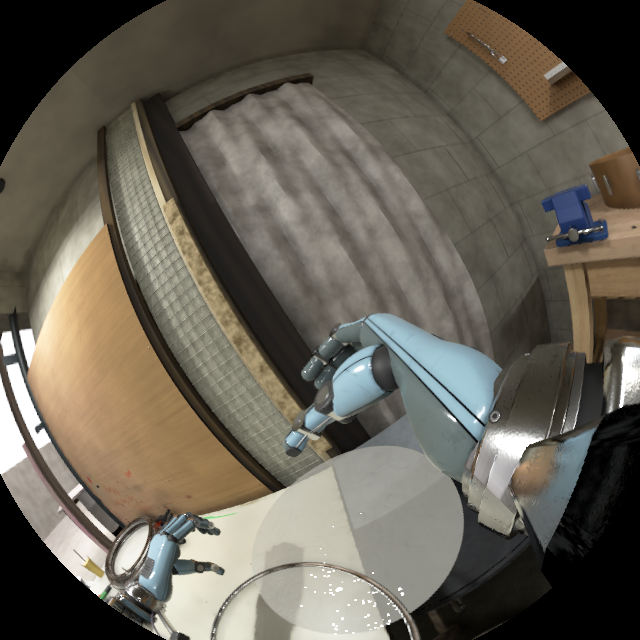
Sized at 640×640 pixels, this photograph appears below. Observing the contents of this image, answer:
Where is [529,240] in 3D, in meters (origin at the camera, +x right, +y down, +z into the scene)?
(1.140, -0.433, 0.703)

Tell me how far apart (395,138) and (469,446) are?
977 mm

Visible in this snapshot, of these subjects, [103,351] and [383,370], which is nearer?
[383,370]

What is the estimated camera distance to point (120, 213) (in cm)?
39.8

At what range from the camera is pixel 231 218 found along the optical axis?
1.580ft

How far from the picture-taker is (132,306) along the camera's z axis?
393 millimetres

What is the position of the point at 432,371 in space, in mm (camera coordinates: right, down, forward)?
(39, 18, 65)

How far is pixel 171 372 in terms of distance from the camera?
426mm

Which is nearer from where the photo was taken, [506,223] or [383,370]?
[383,370]

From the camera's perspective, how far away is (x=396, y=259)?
1.842 feet

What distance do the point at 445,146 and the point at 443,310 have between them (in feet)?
2.608

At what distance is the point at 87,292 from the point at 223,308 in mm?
497

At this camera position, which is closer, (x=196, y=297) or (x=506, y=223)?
(x=196, y=297)

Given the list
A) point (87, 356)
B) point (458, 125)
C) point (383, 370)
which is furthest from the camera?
point (458, 125)

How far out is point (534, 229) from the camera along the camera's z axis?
2.087 ft

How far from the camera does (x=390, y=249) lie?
55.8cm

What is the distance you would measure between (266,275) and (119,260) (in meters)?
0.440

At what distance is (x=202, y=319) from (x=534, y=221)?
1.477 metres

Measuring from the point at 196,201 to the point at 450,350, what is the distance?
0.641m

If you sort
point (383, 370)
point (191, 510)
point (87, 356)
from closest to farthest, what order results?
point (383, 370) → point (87, 356) → point (191, 510)

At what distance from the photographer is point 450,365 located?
0.201 ft

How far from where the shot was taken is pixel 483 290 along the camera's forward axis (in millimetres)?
676

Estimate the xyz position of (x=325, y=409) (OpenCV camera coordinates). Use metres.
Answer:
(0.003, 0.054, 0.122)
